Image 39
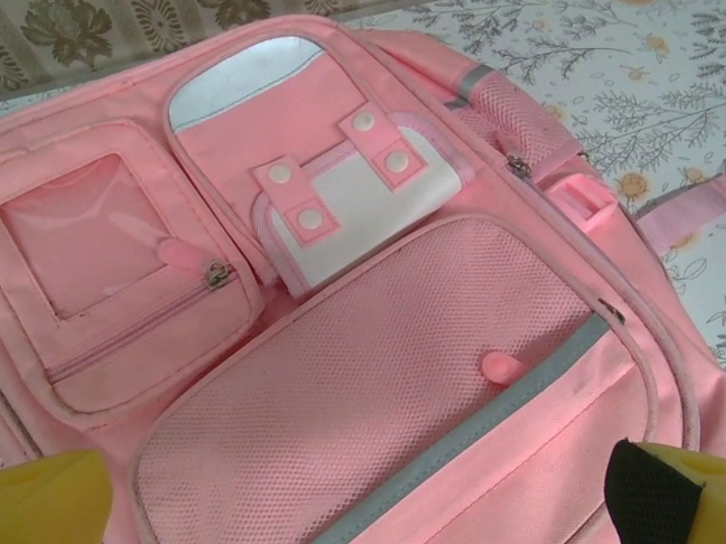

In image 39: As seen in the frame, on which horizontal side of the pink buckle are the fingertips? left
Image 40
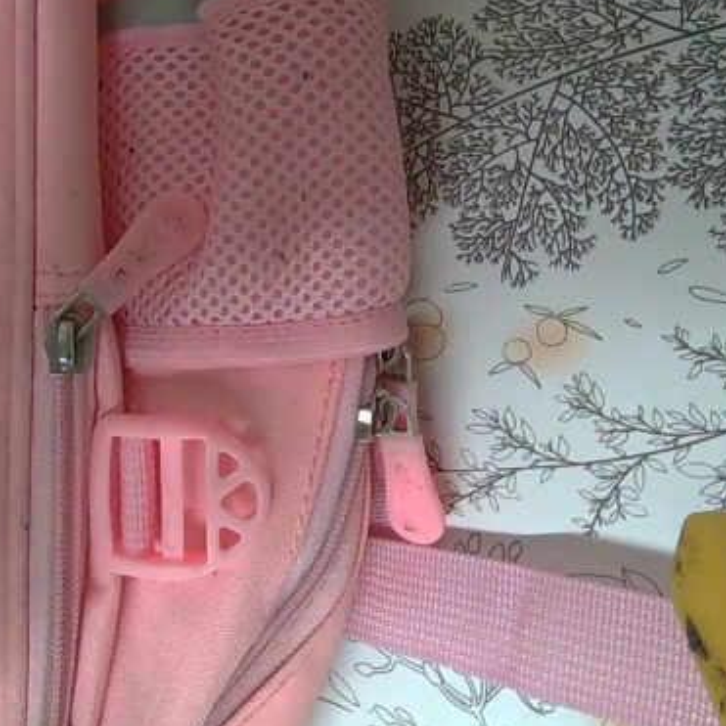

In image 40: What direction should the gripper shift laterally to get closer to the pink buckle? left
